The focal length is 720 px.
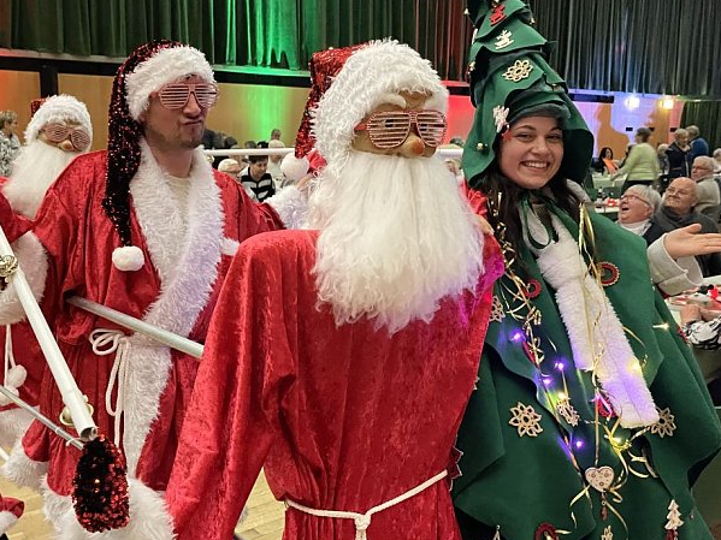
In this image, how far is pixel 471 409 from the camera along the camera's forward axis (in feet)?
3.95

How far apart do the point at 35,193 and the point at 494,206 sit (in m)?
1.72

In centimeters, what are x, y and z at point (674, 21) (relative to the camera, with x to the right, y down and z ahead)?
(803, -639, 1872)

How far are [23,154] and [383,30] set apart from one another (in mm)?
11727

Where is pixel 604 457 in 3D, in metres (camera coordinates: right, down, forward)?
(0.43, 0.33, 1.32)

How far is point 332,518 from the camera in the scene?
3.57ft

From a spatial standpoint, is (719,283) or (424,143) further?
(719,283)

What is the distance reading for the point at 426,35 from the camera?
14.2 meters

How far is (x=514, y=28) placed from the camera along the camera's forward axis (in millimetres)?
1440

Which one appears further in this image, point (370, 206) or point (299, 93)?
point (299, 93)

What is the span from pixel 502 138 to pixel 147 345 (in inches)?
38.2

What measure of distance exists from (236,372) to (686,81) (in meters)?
21.2

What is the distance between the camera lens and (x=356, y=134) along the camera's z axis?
110cm

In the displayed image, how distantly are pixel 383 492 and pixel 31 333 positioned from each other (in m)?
1.64

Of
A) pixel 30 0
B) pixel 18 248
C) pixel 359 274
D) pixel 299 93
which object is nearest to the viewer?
pixel 359 274

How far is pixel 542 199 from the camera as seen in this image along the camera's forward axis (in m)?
1.46

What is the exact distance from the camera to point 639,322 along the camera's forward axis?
4.57 feet

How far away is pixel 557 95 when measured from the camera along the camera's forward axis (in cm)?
138

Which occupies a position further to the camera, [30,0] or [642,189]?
[30,0]

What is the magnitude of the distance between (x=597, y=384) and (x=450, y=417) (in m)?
0.35

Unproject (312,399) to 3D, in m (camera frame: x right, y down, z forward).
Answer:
(-0.07, 0.19, 1.06)

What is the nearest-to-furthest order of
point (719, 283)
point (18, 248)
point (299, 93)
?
point (18, 248) → point (719, 283) → point (299, 93)

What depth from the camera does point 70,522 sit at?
3.65 ft
